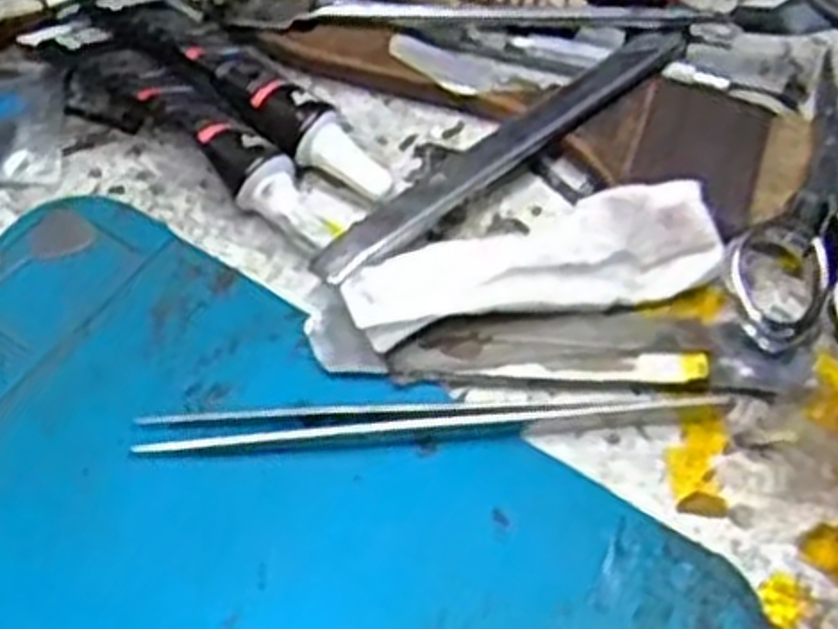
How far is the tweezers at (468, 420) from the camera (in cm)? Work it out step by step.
Edges: (132, 447), (727, 394)
True size across the view ≈ 13.3 cm
Size in the image = √((727 − 132)² + (447 − 394)²) = 597 px
Focal length ≈ 1310 px
Depth = focal length × true size / size in the image = 1310 × 13.3 / 597 = 29.2 cm
